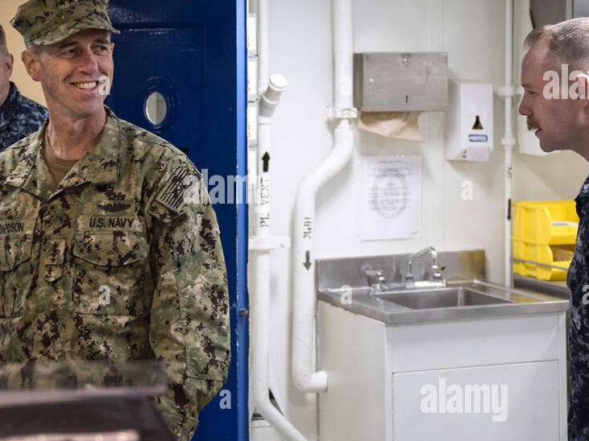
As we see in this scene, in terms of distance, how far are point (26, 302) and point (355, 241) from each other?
92.7 inches

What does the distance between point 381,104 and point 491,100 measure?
0.53 metres

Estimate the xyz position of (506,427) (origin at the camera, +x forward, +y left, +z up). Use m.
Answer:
(4.01, -0.82, -0.81)

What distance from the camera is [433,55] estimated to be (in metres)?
4.30

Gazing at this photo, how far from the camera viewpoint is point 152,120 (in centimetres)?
360

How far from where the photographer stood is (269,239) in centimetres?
408

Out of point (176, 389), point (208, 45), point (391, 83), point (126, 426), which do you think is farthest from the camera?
point (391, 83)

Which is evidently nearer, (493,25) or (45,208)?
(45,208)

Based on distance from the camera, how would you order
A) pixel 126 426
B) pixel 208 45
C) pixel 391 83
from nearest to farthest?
1. pixel 126 426
2. pixel 208 45
3. pixel 391 83

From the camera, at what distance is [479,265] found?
4635 mm

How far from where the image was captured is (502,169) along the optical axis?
15.1ft

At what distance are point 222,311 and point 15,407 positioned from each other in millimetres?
1103

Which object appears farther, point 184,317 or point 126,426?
point 184,317

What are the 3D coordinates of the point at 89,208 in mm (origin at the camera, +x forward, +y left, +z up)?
(2231, 456, 28)

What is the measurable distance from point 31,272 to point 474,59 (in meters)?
2.82

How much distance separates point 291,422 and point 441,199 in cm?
119

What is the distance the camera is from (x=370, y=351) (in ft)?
12.9

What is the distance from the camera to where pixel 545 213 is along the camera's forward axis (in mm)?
4387

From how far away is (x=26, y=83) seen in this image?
3.93 m

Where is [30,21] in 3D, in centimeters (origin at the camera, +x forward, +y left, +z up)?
(227, 60, 45)

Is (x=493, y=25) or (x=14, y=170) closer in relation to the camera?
(x=14, y=170)

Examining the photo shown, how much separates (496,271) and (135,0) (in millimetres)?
2088

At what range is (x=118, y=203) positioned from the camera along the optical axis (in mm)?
2227
